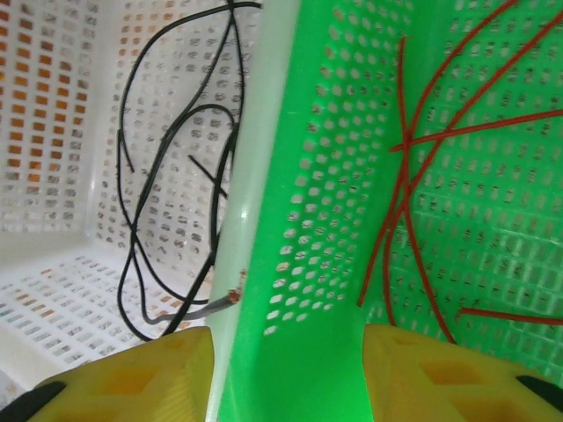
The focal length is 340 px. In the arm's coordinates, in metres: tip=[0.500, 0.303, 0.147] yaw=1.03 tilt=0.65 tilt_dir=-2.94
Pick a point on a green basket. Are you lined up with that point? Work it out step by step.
Green basket: at (487, 201)
Going straight down, the gripper lands at: (379, 275)
Gap right in the image ~ 0.056 m
Gap up in the image ~ 0.041 m
Image right, in the arm's axes = (cos(yaw), sin(yaw)) = (cos(1.03), sin(1.03)) = (0.515, 0.857)
Image up, in the arm's axes = (-sin(yaw), cos(yaw)) = (-0.857, 0.515)
Move = gap right * image right + gap up * image up = 0.056 * (0.515, 0.857) + 0.041 * (-0.857, 0.515) = (-0.006, 0.069) m
Goal = tip + move = (0.500, 0.303) + (-0.006, 0.069) = (0.494, 0.372) m
Length of the move = sqrt((-0.006)**2 + 0.069**2) = 0.069 m
Lined up (within 0.02 m)? 0.069 >= 0.02, so no
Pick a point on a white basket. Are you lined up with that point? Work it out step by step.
White basket: at (69, 52)
Going straight down, the gripper lands at: (379, 275)
Gap right in the image ~ -0.236 m
Gap up in the image ~ 0.172 m
Image right, in the arm's axes = (cos(yaw), sin(yaw)) = (cos(1.03), sin(1.03)) = (0.515, 0.857)
Image up, in the arm's axes = (-sin(yaw), cos(yaw)) = (-0.857, 0.515)
Move = gap right * image right + gap up * image up = -0.236 * (0.515, 0.857) + 0.172 * (-0.857, 0.515) = (-0.269, -0.114) m
Goal = tip + move = (0.500, 0.303) + (-0.269, -0.114) = (0.231, 0.189) m
Length of the move = sqrt((-0.269)**2 + (-0.114)**2) = 0.292 m
Lined up (within 0.02 m)? 0.292 >= 0.02, so no
